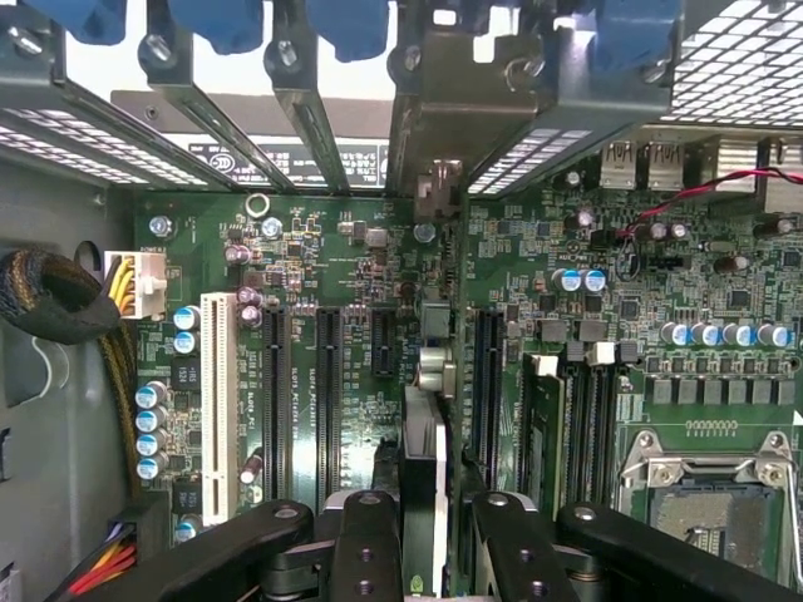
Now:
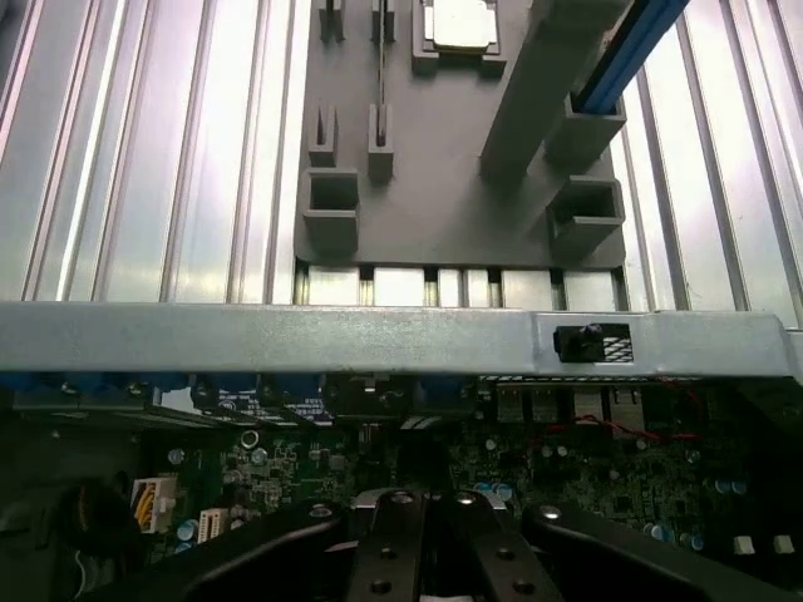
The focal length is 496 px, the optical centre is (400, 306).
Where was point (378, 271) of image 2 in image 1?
out of view
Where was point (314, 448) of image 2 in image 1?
[345, 219]
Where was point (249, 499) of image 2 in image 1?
[262, 282]
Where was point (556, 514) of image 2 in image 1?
on the gripper
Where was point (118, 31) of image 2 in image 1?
out of view
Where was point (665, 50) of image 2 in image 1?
out of view
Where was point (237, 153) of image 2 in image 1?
out of view
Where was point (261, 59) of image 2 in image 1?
out of view
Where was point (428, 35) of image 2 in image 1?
out of view
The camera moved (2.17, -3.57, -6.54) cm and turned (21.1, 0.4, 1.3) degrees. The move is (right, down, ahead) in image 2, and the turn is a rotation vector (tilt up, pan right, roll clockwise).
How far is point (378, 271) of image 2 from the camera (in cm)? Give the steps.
In image 1: out of view, so can't triangulate
Depth ≈ 30.6 cm
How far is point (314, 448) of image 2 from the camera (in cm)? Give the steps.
In image 1: (345, 219)
Lens distortion: small
Without the rotation = (345, 219) rotated by (-21.1, -0.4, -1.3) degrees = (341, 405)
Disparity in y = 405 − 448 = -43 px
Pixels from centre = 405 − 306 = 99 px
Depth = (focal length × move down − pixels from centre × move ahead) / disparity = (496 × (-3.57) − 99 × (-6.54)) / (-43) = (-1770.72 − (-647.46)) / (-43) = -1123.26 / (-43) = 26.1 cm
